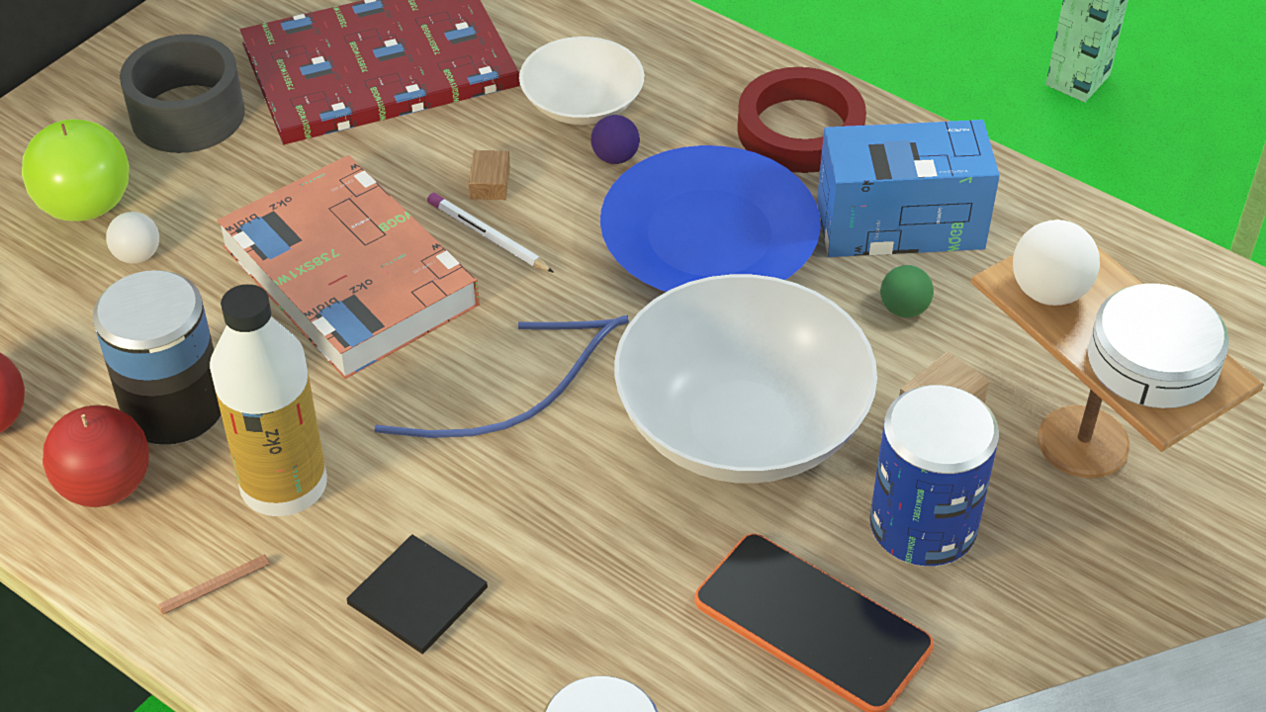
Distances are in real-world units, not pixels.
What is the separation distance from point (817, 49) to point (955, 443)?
6.289 ft

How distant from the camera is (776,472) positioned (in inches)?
51.02

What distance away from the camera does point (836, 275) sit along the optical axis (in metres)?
1.495

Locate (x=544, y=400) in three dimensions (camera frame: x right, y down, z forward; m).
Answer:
(-0.064, 0.032, 1.402)

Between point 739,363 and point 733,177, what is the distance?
0.198 meters

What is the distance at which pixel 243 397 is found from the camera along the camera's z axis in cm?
124.5

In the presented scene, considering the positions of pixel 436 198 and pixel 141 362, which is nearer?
pixel 141 362

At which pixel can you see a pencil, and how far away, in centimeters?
[488,231], 151.3 centimeters

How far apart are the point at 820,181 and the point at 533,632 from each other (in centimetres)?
45.9

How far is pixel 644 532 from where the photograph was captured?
1330 millimetres

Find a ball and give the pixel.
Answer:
(907, 291)

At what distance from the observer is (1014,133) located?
9.659ft

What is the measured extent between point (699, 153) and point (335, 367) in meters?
0.350

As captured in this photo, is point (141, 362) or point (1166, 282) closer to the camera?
point (141, 362)

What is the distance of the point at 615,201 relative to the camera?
152.7cm

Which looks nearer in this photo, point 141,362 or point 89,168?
point 141,362

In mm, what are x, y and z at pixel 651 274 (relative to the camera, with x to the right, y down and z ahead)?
(14, -62, 1475)

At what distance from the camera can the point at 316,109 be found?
159.9 cm

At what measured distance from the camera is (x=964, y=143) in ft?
4.846
